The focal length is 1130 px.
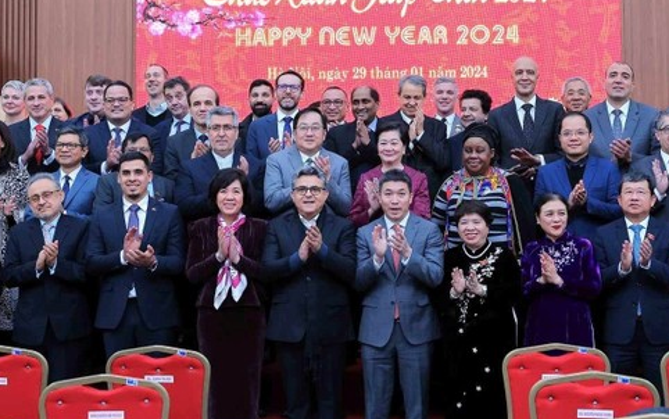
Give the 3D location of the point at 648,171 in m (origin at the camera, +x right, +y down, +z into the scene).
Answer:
(1.66, -0.20, 5.94)

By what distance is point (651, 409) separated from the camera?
11.5ft

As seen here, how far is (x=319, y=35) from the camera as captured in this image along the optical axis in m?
9.61

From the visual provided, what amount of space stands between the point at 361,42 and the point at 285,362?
4.44m

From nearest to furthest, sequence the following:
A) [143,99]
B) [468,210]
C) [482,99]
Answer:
[468,210], [482,99], [143,99]

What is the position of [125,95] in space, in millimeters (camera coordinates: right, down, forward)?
(-1269, -696, 6861)

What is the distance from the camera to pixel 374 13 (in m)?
9.57

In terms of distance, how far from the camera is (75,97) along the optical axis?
980 centimetres

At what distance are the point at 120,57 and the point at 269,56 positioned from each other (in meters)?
1.30

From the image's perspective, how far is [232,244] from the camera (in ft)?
18.1

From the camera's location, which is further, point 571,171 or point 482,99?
point 482,99

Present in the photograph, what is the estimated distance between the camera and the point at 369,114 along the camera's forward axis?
22.6 feet

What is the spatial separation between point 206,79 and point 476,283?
15.6ft

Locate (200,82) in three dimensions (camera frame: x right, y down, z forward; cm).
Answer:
(-114, -108, 957)

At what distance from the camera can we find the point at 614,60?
930cm

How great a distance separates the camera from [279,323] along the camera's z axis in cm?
573

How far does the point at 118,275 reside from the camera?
5.75m

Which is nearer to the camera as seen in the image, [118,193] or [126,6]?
[118,193]

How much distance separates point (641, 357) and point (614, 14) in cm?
465

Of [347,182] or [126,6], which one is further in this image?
[126,6]

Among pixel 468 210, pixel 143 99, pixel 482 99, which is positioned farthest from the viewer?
pixel 143 99

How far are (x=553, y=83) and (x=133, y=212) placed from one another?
4.69 m

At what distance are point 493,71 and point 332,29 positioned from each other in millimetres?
1416
